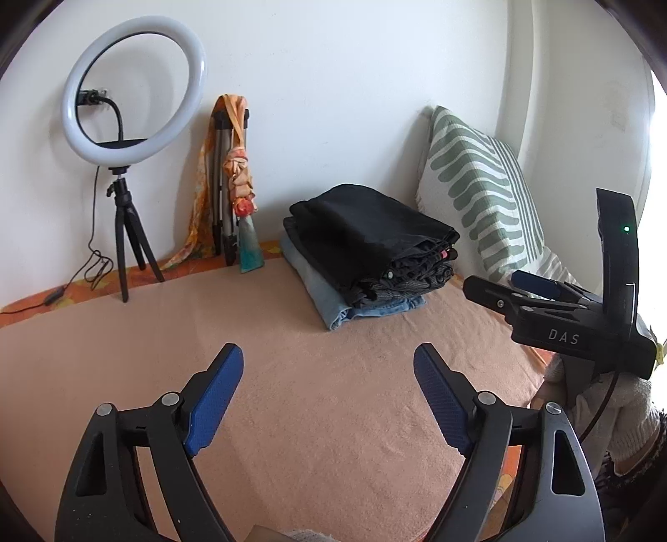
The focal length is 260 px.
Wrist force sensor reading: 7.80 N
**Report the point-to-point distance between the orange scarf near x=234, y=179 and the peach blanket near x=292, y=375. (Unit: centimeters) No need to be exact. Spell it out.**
Thirty centimetres.

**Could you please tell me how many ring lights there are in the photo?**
One ring light.

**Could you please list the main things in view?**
There is a ring light on a tripod, an orange scarf, a stack of folded clothes, a striped pillow, a peach blanket and black gripper devices, one of them held in a gloved hand.

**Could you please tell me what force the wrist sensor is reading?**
The wrist force sensor is reading 7.80 N.

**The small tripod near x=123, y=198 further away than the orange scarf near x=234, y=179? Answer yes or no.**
No.

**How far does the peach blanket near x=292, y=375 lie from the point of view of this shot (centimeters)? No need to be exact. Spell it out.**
Thirty-one centimetres.

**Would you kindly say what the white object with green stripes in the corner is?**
A pillow.

